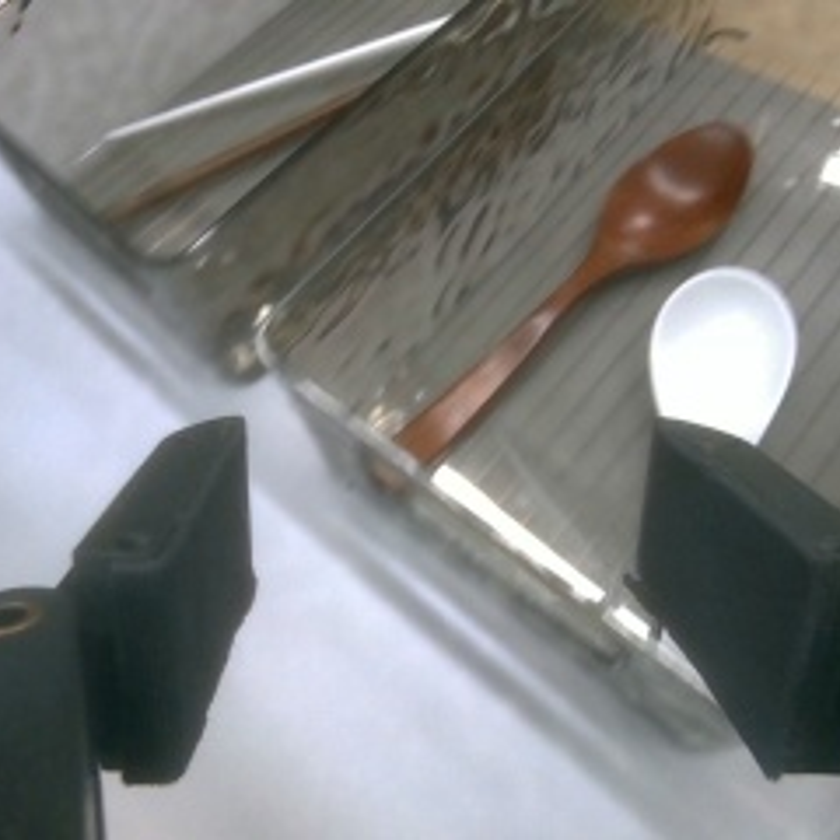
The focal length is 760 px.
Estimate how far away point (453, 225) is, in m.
0.262
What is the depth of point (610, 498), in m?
0.242
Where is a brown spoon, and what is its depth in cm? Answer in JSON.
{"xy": [589, 264], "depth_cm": 26.6}
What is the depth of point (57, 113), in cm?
32.5
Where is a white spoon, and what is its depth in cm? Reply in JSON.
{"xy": [726, 351], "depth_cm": 23.8}
